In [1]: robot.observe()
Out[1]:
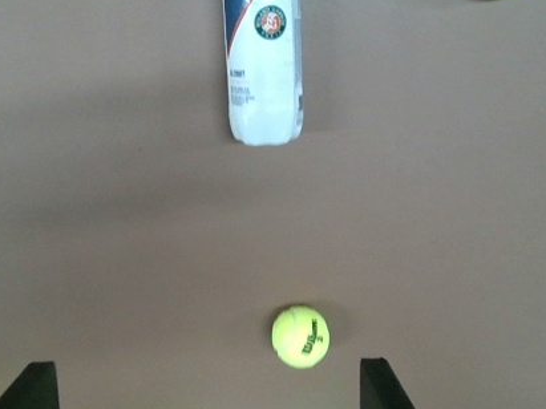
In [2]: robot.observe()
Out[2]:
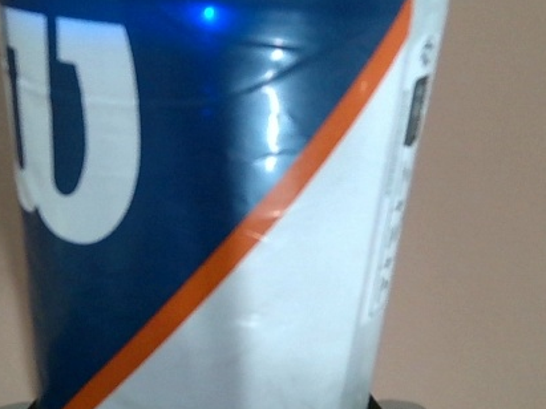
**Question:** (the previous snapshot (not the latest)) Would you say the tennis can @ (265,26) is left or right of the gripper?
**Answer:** I'm going with right.

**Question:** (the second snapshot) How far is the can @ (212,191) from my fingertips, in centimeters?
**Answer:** 10.4 centimeters, roughly.

